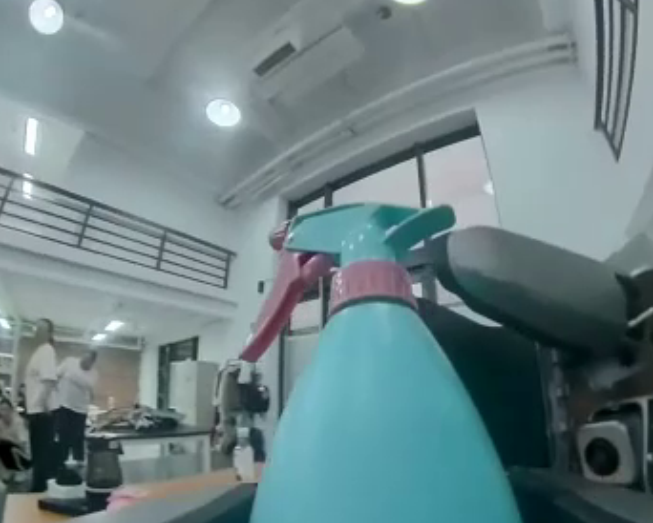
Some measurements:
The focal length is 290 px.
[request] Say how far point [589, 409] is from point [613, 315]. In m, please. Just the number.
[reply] 0.046
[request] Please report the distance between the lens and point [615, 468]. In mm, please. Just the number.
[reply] 58
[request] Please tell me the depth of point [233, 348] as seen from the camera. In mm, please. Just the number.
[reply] 4487
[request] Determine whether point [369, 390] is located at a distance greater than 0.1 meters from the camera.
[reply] Nope.
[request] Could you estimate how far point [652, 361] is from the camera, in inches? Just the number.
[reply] 2.6
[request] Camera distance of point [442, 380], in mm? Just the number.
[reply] 60
